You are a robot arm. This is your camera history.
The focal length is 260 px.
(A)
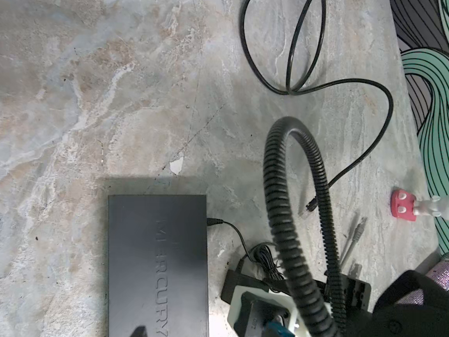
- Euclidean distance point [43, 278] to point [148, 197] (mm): 113
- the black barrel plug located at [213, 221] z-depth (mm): 309
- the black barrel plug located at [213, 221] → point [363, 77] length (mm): 400
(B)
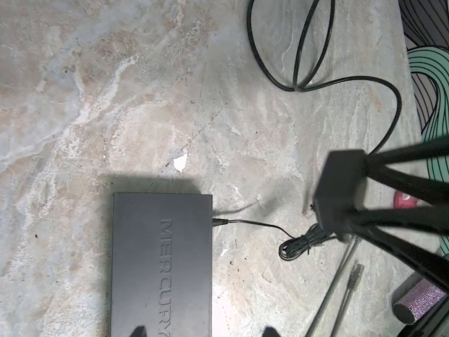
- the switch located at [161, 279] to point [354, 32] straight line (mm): 494
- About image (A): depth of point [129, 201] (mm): 241
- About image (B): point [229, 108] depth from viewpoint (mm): 333
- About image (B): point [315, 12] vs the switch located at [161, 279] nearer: switch located at [161, 279]
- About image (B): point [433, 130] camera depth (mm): 646
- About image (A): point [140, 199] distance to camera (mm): 246
